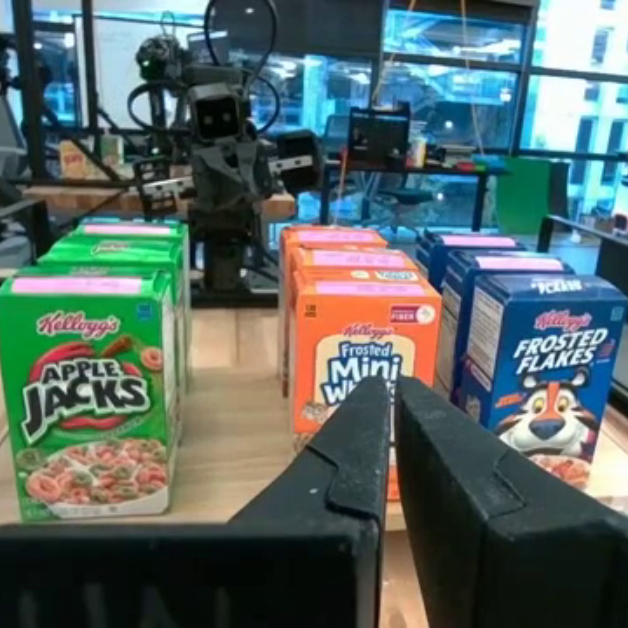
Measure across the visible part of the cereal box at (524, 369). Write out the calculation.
Actual size: about 8.2 cm
Endpoints: (467, 358), (609, 386)
Apparent size = sqrt((609 - 467)^2 + (386 - 358)^2) = 145 px
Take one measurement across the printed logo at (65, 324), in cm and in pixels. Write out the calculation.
Actual size: about 3.7 cm
Endpoints: (37, 322), (119, 329)
Apparent size = sqrt((119 - 37)^2 + (329 - 322)^2) = 82 px
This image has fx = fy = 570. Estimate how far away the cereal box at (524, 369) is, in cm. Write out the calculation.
Depth = focal length * actual size / apparent size = 570 * 8.2 / 145 = 32.2 cm
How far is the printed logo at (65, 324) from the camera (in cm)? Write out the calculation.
Depth = focal length * actual size / apparent size = 570 * 3.7 / 82 = 25.7 cm
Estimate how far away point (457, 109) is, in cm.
403.8
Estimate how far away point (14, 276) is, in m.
0.277
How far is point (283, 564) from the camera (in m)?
0.034
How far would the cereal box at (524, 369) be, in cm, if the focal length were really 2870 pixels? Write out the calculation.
Depth = focal length * actual size / apparent size = 2870 * 8.2 / 145 = 162.3 cm
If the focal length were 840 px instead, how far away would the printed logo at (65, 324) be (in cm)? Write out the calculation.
Depth = focal length * actual size / apparent size = 840 * 3.7 / 82 = 37.9 cm
